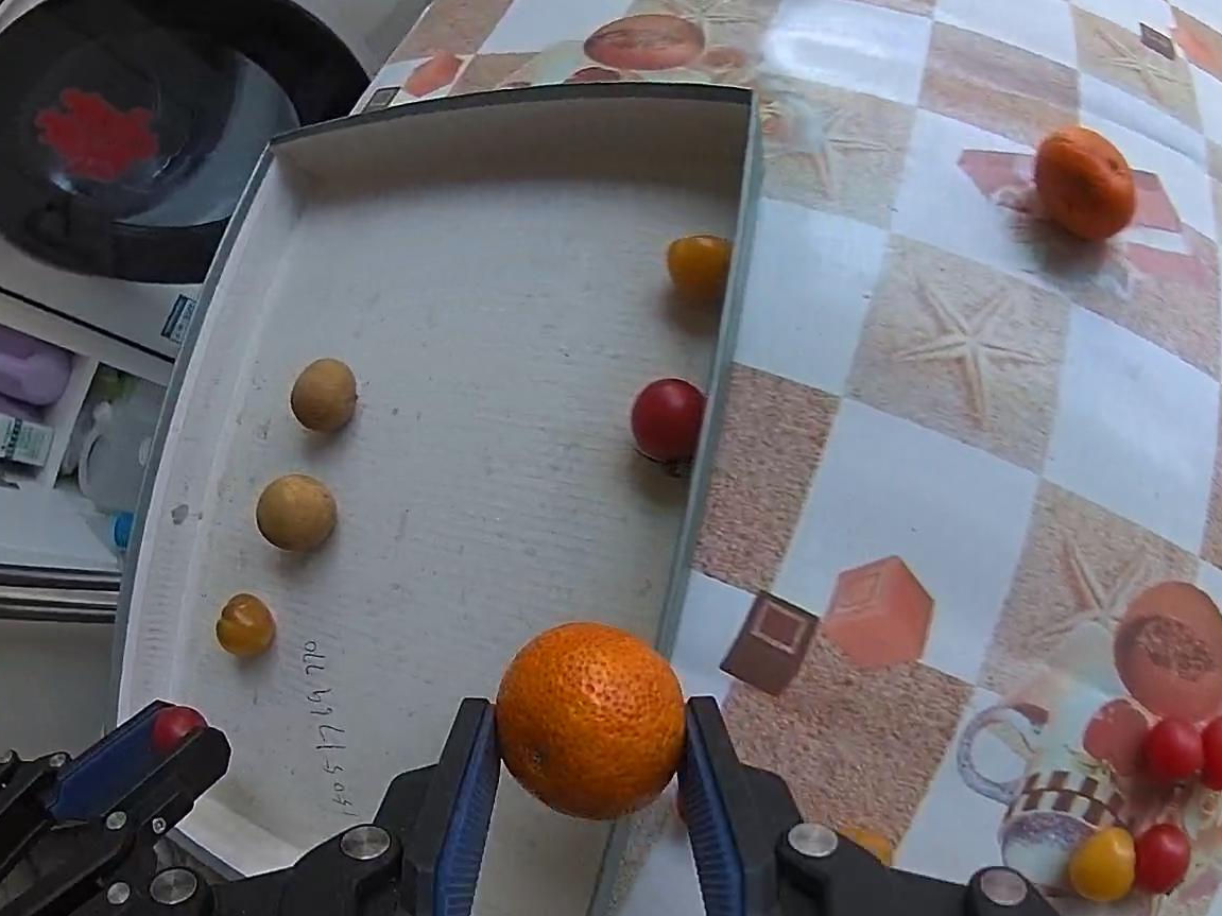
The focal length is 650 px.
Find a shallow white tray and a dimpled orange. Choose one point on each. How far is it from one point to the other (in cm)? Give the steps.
Shallow white tray: pixel (474, 254), depth ~ 21.5 cm
Dimpled orange: pixel (586, 704), depth ~ 10.2 cm
Difference across the image ~ 13.8 cm
Depth difference = 21.5 - 10.2 = 11.3 cm
Total distance = sqrt(difference across the image**2 + depth difference**2) = sqrt(13.8**2 + 11.3**2) = 17.8 cm
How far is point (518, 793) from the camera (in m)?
0.189
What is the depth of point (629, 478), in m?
0.189
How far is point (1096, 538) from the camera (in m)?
0.148
